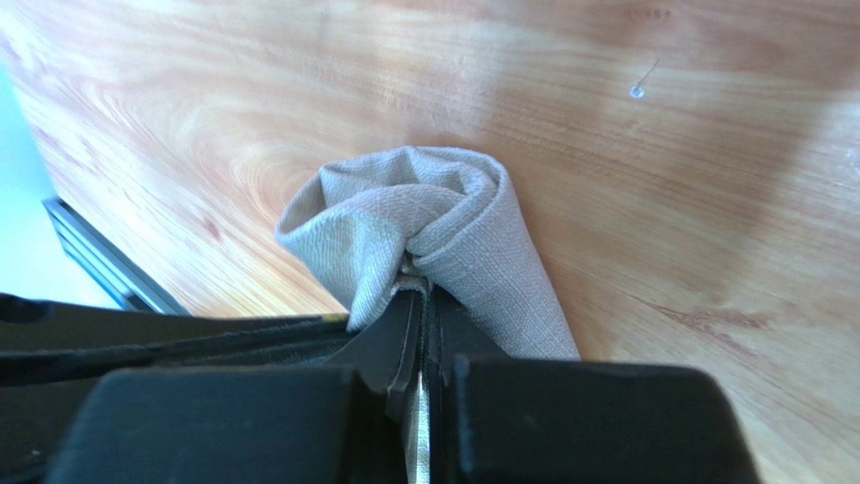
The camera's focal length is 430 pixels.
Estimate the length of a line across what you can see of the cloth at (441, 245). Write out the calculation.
True size ≈ 7.9 cm
Endpoints: (280, 219), (540, 261)
Size in pixels = √((540 - 280)² + (261 - 219)²) = 263 px
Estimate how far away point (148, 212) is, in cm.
33.0
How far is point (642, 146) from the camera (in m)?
0.102
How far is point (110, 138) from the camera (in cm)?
31.9
